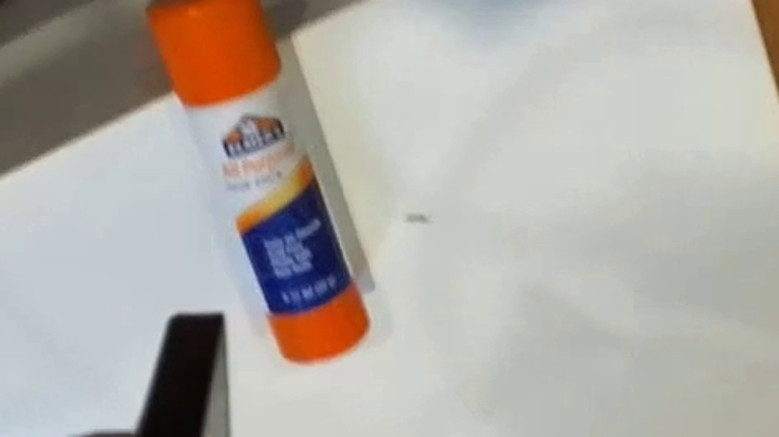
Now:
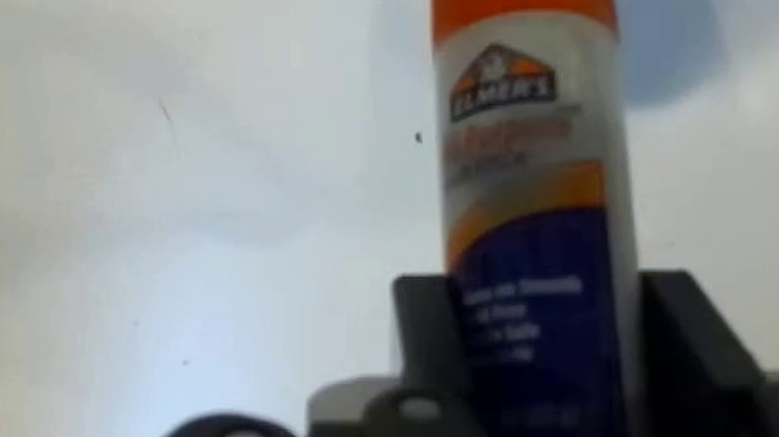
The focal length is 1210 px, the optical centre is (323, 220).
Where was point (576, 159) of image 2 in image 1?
moved
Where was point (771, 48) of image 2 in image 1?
out of view
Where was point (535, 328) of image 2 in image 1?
moved
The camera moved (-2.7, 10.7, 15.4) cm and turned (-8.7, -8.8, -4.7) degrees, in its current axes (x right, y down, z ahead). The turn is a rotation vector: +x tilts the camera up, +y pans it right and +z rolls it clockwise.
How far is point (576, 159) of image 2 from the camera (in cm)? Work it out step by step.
Same point in image 1: it moved, so can't triangulate
Depth: about 16.5 cm
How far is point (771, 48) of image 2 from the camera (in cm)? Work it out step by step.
Same point in image 1: out of view, so can't triangulate
Depth: about 25.5 cm
